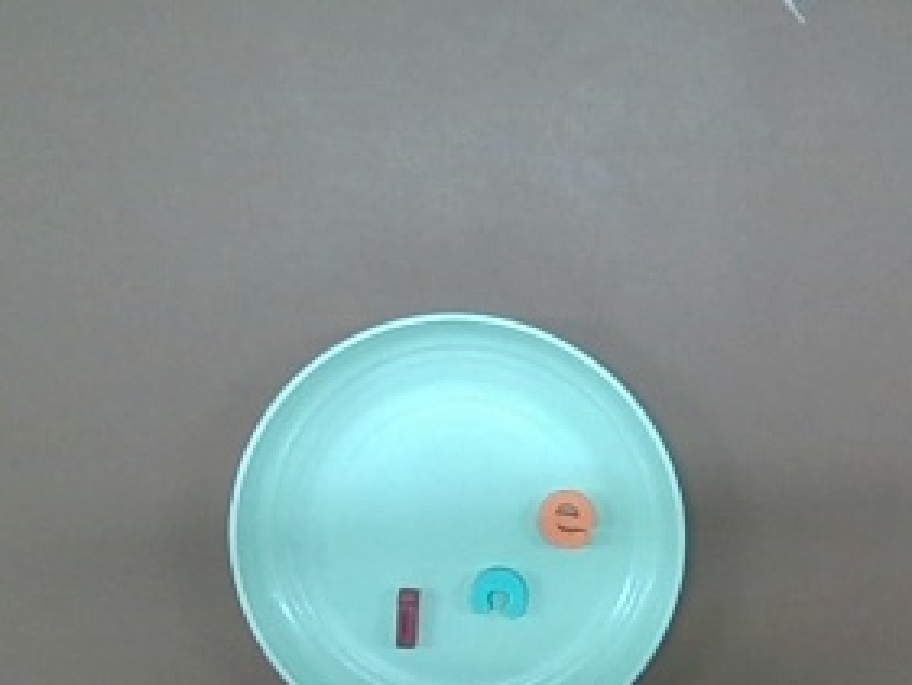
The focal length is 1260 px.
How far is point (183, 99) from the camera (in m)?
0.54
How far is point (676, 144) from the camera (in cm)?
54.6
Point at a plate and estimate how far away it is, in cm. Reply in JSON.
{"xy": [407, 469], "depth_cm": 56.3}
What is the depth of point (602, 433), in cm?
55.8
